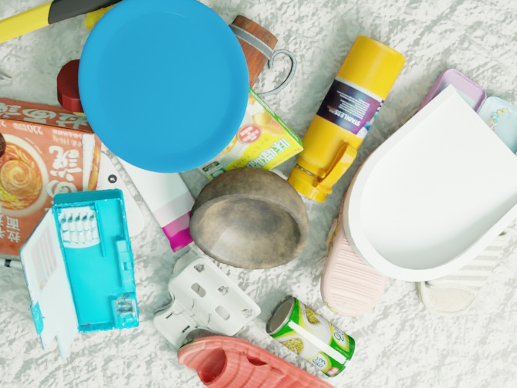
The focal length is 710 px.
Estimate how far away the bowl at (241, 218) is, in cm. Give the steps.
Edge pixels: (189, 219), (308, 219)
Actual span across the line of sight ≈ 16.3 cm
Span in the image = 308 - 189 = 119 px
Distance = focal length · actual span / span in the image = 710 · 16.3 / 119 = 97.3 cm
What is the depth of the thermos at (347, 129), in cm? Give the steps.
Edge pixels: (384, 43), (304, 196)
Actual span across the line of sight ≈ 23.9 cm
Span in the image = √((384 - 304)² + (196 - 43)²) = 173 px
Distance = focal length · actual span / span in the image = 710 · 23.9 / 173 = 98.1 cm
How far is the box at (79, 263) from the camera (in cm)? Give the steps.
Edge pixels: (68, 192), (68, 354)
Actual span across the line of sight ≈ 21.7 cm
Span in the image = 354 - 192 = 162 px
Distance = focal length · actual span / span in the image = 710 · 21.7 / 162 = 95.1 cm
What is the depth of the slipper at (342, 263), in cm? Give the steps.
Edge pixels: (348, 192), (323, 300)
Actual span across the line of sight ≈ 16.0 cm
Span in the image = √((348 - 323)² + (300 - 192)²) = 111 px
Distance = focal length · actual span / span in the image = 710 · 16.0 / 111 = 102.3 cm
